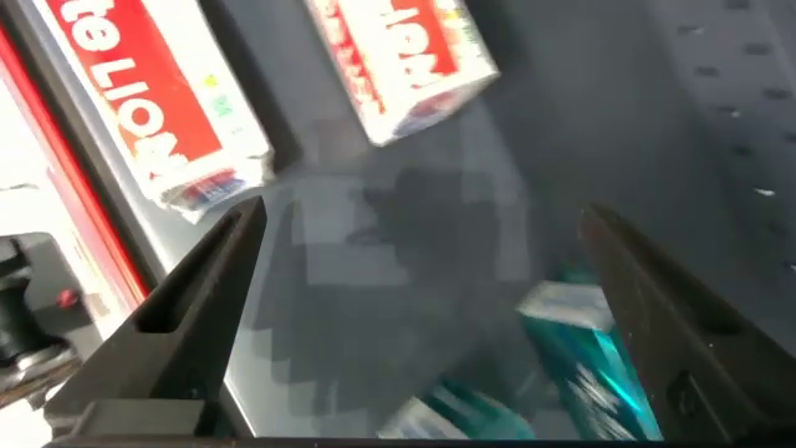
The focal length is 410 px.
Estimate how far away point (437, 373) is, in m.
0.19
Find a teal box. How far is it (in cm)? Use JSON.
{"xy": [567, 317], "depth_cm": 16.0}
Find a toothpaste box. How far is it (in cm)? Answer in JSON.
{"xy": [137, 44], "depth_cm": 11.3}
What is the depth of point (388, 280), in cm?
18.8
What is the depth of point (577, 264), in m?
0.21
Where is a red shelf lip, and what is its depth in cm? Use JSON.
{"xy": [26, 86], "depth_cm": 13.7}
